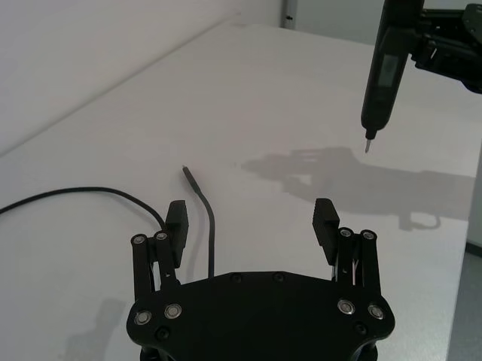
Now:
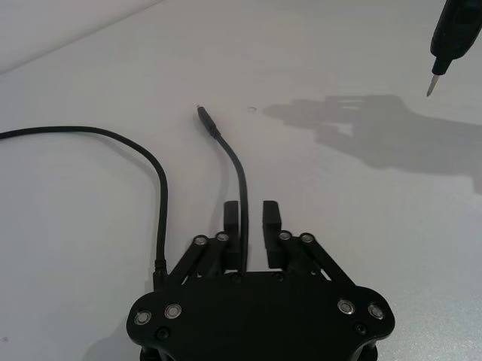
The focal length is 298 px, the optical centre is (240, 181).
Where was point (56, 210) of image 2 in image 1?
[81, 261]
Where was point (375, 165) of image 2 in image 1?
hidden
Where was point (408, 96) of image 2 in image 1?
[357, 146]
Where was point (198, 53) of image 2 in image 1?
[186, 113]
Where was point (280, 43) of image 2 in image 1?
[255, 100]
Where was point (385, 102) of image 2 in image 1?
[338, 153]
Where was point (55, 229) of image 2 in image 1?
[82, 276]
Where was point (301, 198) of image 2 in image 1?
[269, 240]
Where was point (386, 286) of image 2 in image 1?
hidden
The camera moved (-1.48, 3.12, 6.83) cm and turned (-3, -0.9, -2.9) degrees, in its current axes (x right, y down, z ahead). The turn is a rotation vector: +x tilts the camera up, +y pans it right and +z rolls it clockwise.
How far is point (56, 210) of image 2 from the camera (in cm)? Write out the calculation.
In image 1: (81, 261)
Lens distortion: small
Corrected for the turn = (81, 261) rotated by (3, 0.9, 2.9) degrees = (85, 236)
Parallax in x = 85 - 56 = 29 px
Pixels from centre = 85 - 240 = -155 px
Depth = (focal length * move right - pixels from centre * move ahead) / parallax = (298 * (-1.48) - (-155) * 6.83) / 29 = (-441.04 - (-1058.65)) / 29 = 617.61 / 29 = 21.3 cm
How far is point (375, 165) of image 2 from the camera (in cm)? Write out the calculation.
In image 1: hidden, so can't triangulate
Depth by eye ≈ 23.5 cm
